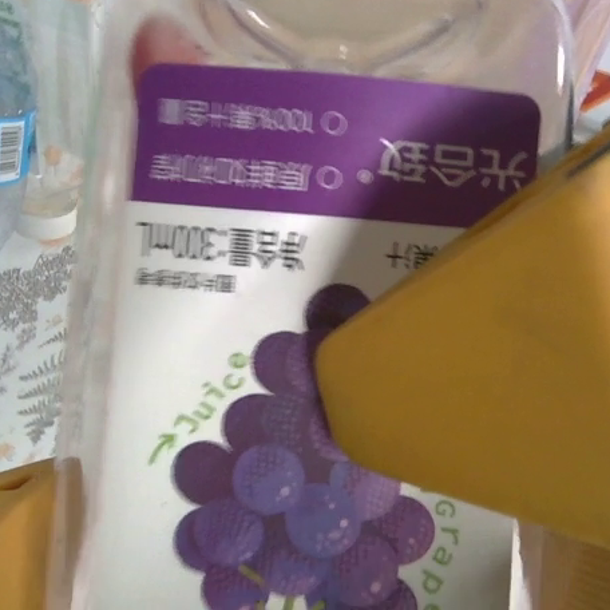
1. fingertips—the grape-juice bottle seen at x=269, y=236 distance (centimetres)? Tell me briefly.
The grape-juice bottle seen at x=269, y=236 sits 5.0 cm from the gripper's fingertips.
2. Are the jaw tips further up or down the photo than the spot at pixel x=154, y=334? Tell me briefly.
The jaw tips are further down in the photo.
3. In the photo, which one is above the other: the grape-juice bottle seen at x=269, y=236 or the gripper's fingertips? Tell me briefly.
In the photo, the grape-juice bottle seen at x=269, y=236 is above the gripper's fingertips.
